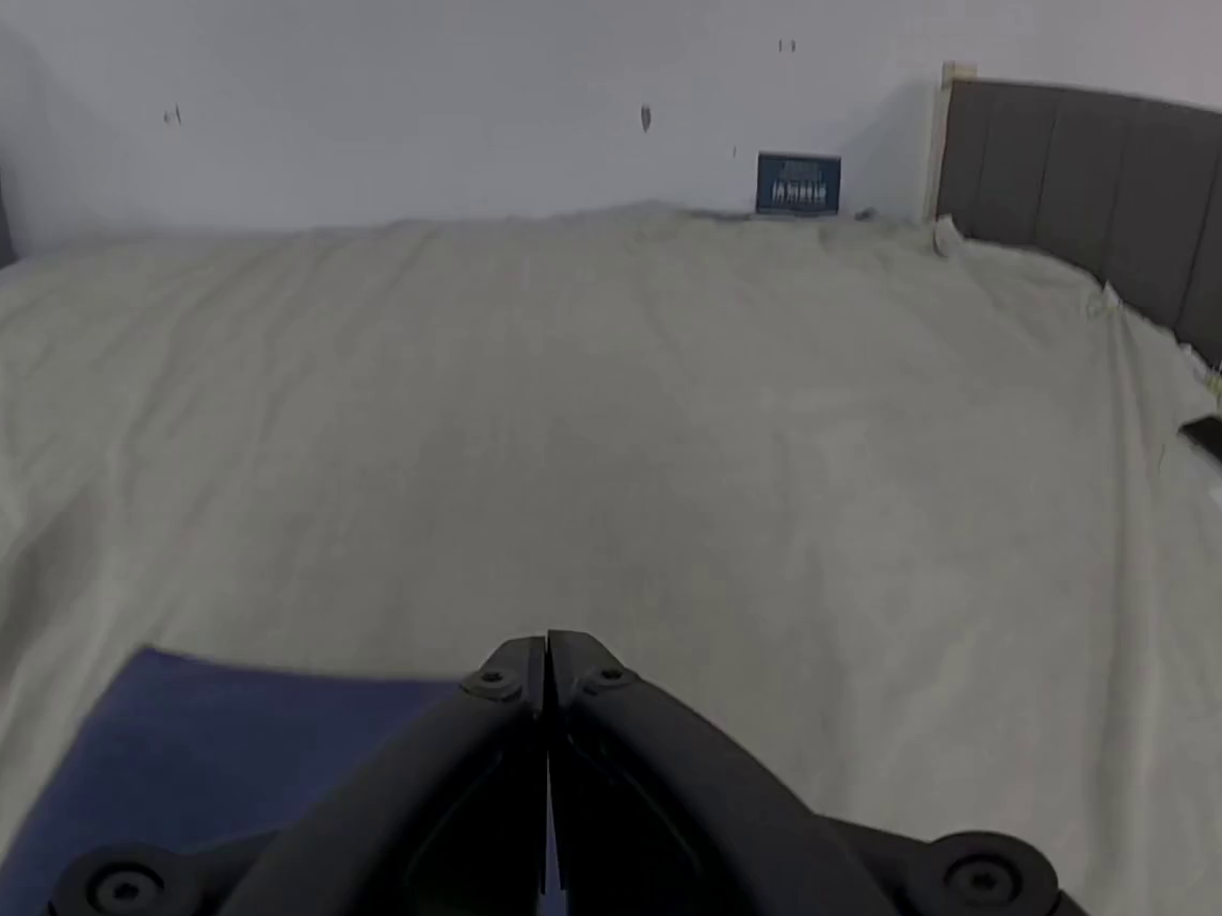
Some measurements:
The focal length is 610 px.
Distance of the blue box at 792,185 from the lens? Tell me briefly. The blue box at 792,185 sits 110 cm from the camera.
